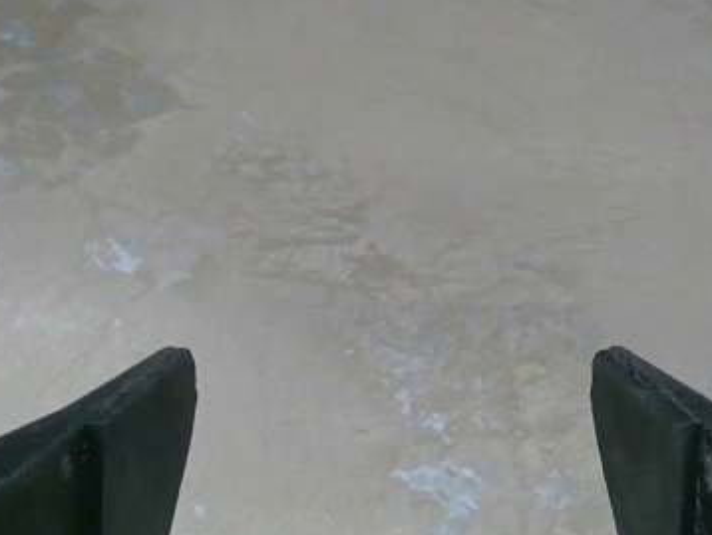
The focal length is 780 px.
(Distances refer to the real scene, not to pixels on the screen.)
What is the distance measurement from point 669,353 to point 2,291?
265 mm

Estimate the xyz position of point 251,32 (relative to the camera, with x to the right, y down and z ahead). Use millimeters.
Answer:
(-48, -110, 370)

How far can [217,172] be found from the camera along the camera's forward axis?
0.339 meters

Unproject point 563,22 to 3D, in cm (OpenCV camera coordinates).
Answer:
(9.9, -11.6, 36.8)

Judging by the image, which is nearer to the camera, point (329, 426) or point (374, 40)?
point (329, 426)

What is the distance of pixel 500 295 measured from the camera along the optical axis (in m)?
0.310

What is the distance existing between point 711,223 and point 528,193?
7.8 cm

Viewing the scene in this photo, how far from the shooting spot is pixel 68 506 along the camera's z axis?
0.093 metres

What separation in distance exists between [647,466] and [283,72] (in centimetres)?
28.3

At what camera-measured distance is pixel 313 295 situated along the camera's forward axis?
313 mm

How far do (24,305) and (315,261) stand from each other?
0.381ft

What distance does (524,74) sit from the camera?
35.5 cm

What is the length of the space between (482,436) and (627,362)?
16.2cm

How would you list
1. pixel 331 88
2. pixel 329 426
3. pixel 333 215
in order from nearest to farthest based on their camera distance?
pixel 329 426 → pixel 333 215 → pixel 331 88

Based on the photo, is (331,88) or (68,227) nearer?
(68,227)

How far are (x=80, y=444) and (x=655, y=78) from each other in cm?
32.6

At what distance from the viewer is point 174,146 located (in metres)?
0.345

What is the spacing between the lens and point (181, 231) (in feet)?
1.073

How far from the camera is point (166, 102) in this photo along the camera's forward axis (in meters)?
0.355

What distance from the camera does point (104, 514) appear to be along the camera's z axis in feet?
0.339

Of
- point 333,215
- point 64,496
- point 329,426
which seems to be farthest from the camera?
point 333,215

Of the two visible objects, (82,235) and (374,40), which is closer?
(82,235)

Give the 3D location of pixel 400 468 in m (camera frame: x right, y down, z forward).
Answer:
(0.017, 0.073, 0.283)
